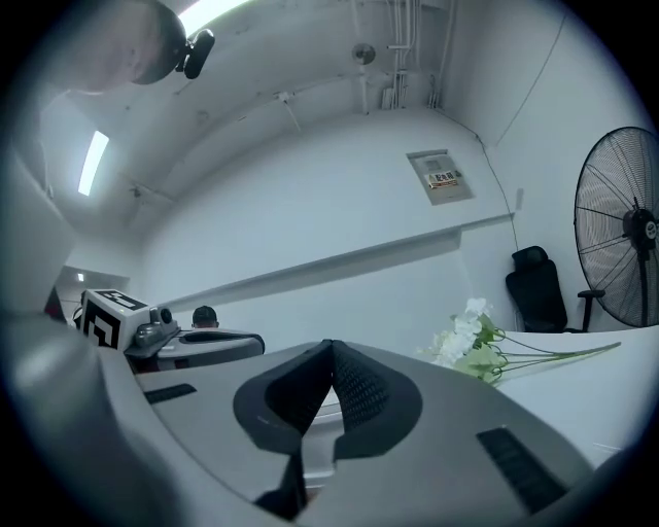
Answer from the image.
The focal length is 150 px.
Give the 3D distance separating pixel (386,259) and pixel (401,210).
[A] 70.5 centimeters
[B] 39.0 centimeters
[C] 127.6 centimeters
B

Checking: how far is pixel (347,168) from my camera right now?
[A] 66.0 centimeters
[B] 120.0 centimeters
B

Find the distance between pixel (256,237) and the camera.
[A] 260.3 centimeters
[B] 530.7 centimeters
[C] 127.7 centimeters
C

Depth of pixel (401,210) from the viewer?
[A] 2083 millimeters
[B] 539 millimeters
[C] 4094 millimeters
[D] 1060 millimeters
D

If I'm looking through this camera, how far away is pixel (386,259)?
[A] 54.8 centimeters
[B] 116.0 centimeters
B

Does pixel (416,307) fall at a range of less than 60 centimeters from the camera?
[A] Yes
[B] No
B

